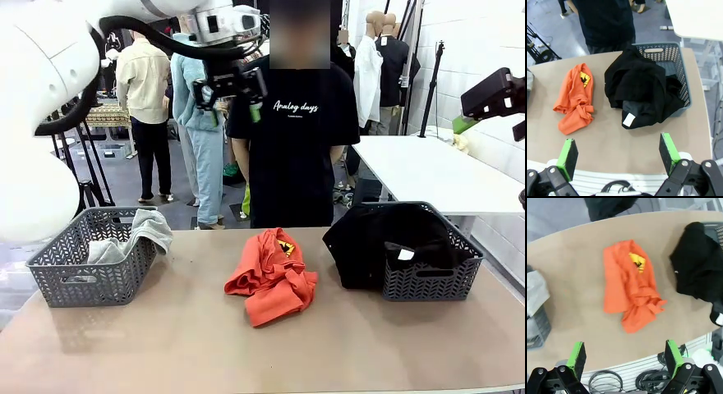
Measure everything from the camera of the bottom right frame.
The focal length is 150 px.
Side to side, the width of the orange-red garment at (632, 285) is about 7.6 inches.
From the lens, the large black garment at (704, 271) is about 17.7 inches away.
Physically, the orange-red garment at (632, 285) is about 12.5 inches in length.
